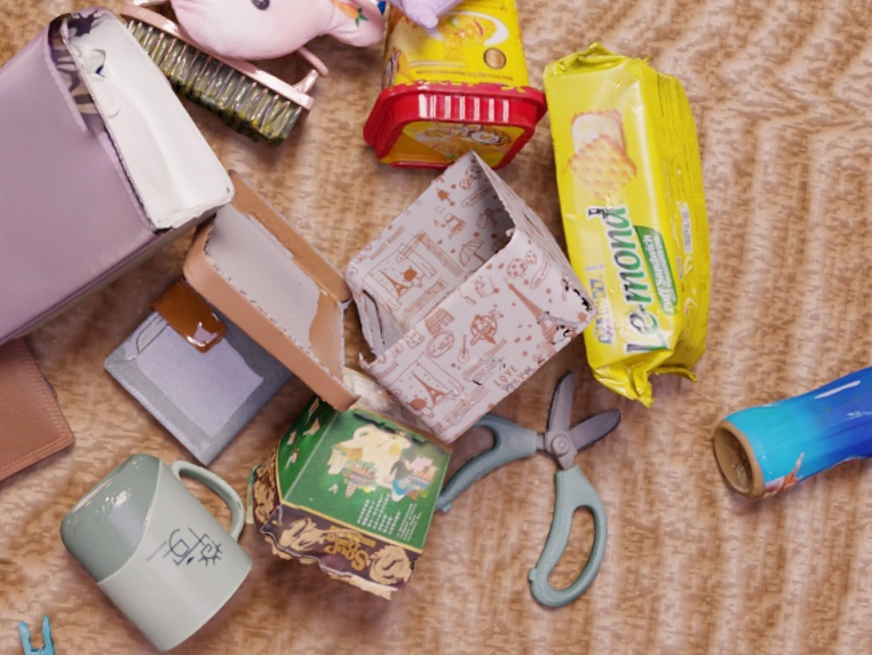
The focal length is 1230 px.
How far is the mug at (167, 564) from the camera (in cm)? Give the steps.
Opposite edges: (106, 475), (225, 604)
True size ≈ 11.6 cm
Size in pixels = √((225 - 106)² + (604 - 475)²) = 176 px
Distance from the camera = focal length × true size / size in pixels = 1230 × 11.6 / 176 = 81.1 cm
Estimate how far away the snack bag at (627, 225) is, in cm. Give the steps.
Opposite edges: (604, 47), (650, 404)
True size ≈ 24.9 cm
Size in pixels = √((650 - 604)² + (404 - 47)²) = 360 px
Distance from the camera = focal length × true size / size in pixels = 1230 × 24.9 / 360 = 85.1 cm
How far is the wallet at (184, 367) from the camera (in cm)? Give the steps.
Opposite edges: (139, 324), (247, 424)
True size ≈ 10.2 cm
Size in pixels = √((247 - 139)² + (424 - 324)²) = 147 px
Distance from the camera = focal length × true size / size in pixels = 1230 × 10.2 / 147 = 85.3 cm
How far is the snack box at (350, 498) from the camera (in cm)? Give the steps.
Opposite edges: (252, 468), (426, 538)
True size ≈ 12.3 cm
Size in pixels = √((426 - 252)² + (538 - 468)²) = 188 px
Distance from the camera = focal length × true size / size in pixels = 1230 × 12.3 / 188 = 80.5 cm
